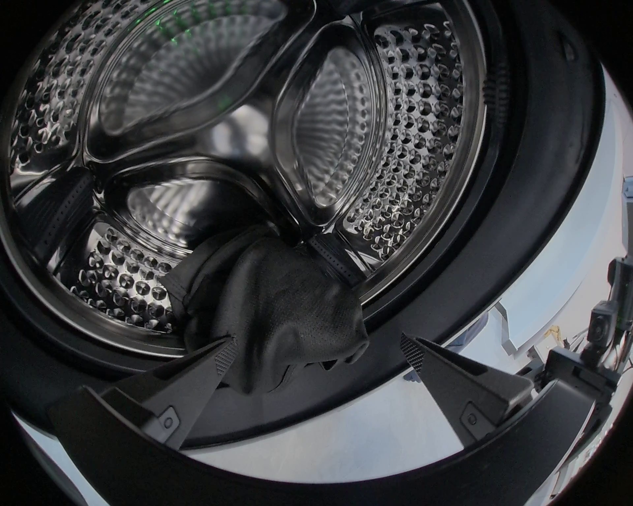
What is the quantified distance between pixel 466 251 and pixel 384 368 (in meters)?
0.123

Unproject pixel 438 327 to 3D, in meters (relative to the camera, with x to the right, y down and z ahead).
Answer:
(0.106, 0.065, 0.121)

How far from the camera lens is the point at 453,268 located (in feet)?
0.396

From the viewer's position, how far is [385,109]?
24.1 cm

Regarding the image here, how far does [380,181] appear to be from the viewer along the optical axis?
313 mm

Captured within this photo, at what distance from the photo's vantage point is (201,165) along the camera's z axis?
0.196 m

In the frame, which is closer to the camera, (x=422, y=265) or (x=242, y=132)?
(x=422, y=265)

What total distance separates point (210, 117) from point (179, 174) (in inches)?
3.64

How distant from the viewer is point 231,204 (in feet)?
0.838

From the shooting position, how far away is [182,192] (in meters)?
0.211

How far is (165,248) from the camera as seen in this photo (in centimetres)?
24.4

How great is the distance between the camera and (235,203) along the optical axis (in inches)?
10.16

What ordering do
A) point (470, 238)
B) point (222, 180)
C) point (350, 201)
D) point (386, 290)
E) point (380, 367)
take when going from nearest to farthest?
point (470, 238)
point (380, 367)
point (386, 290)
point (222, 180)
point (350, 201)

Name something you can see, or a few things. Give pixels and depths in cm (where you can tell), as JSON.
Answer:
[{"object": "drum", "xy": [396, 132], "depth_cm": 25.4}, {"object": "door seal", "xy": [528, 198]}]

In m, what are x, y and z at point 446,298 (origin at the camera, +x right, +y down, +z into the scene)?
(0.111, 0.040, 0.122)

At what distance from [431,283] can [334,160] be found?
0.276 meters

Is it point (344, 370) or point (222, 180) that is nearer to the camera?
point (344, 370)

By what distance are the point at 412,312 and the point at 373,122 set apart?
32.7 cm
